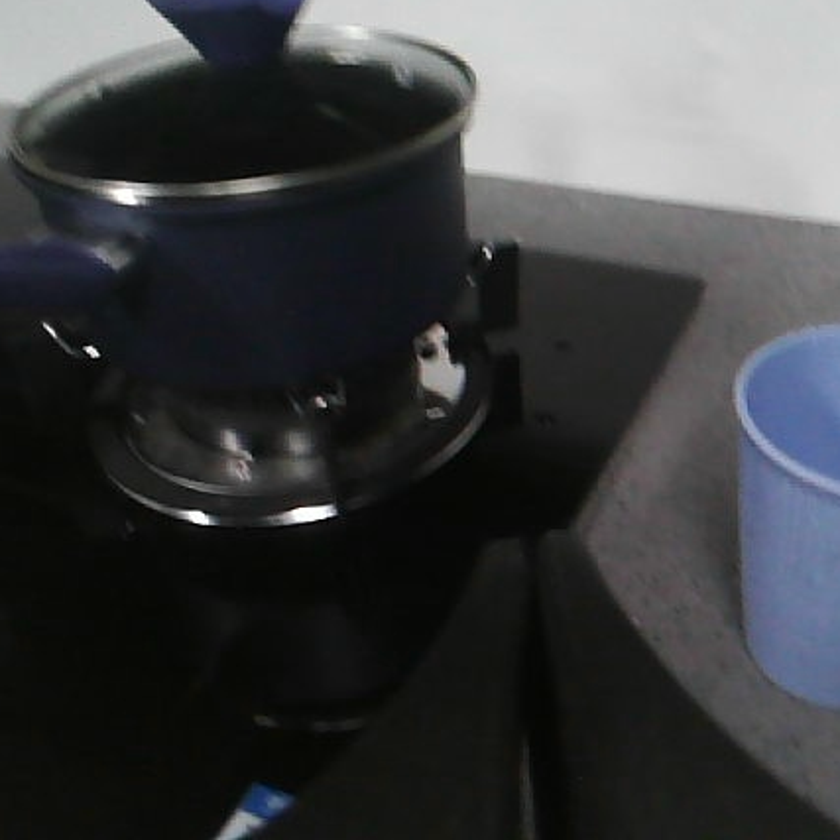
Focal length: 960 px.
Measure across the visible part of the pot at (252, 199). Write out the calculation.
Actual size: about 16.8 cm
Edge pixels: (21, 114), (469, 244)
Size in the image = sqrt((469 - 21)^2 + (244 - 114)^2) = 466 px
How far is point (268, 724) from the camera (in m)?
0.306
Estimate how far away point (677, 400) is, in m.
0.451
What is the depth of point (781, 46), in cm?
54.7
